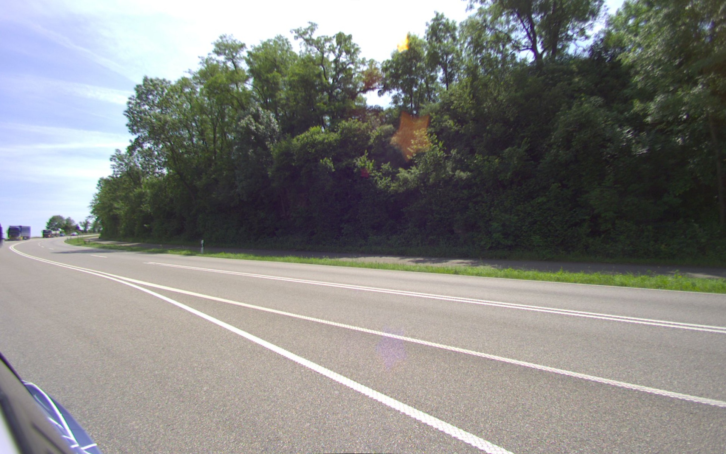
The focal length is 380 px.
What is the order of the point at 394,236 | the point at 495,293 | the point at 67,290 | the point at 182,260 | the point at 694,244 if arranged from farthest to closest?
the point at 394,236, the point at 182,260, the point at 694,244, the point at 67,290, the point at 495,293

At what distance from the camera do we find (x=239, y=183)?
106 ft

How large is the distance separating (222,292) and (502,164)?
16.3 m

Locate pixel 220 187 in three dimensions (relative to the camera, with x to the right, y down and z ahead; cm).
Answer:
(-1345, -359, 3696)

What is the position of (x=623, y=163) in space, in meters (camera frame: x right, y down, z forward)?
(11.32, -2.56, 16.04)

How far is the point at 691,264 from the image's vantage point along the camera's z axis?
14.0 meters

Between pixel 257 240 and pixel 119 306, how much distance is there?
1080 inches

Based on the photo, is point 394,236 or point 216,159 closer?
point 394,236

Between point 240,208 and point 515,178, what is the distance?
25.9m

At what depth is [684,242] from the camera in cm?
1492

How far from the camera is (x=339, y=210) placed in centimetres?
2753

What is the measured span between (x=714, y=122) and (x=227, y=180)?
33625mm

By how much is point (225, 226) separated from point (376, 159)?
18.8m

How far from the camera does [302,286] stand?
34.1ft

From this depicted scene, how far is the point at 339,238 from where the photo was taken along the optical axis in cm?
2749

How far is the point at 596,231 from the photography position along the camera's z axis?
18.3 meters

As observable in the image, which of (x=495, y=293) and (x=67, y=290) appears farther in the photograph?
(x=67, y=290)

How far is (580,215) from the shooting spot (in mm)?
17296

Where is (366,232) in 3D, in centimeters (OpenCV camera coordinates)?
(60, 47, 2549)

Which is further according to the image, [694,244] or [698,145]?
[698,145]

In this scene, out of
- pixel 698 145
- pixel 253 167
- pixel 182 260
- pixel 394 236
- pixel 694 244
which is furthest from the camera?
pixel 253 167

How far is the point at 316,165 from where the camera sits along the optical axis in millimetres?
26221

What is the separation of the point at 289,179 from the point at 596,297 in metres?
23.4
